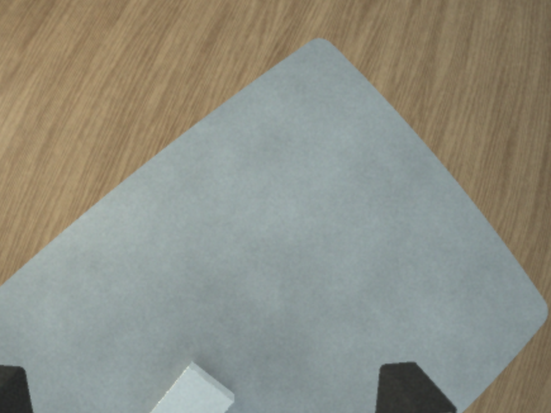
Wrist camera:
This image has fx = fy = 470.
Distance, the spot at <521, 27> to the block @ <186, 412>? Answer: The actual distance between the spot at <521, 27> and the block @ <186, 412> is close to 0.480 m.
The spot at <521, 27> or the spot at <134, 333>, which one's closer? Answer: Between the spot at <134, 333> and the spot at <521, 27>, the one more in the foreground is the spot at <134, 333>.
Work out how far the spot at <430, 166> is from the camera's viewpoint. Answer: In this image, the depth of the spot at <430, 166> is roughly 0.383 m.
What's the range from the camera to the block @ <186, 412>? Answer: The block @ <186, 412> has a depth from the camera of 0.301 m.
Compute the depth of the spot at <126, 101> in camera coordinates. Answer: The distance between the camera and the spot at <126, 101> comes out to 0.373 m.
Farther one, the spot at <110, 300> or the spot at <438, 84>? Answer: Of the spot at <110, 300> and the spot at <438, 84>, the camera is farther from the spot at <438, 84>.
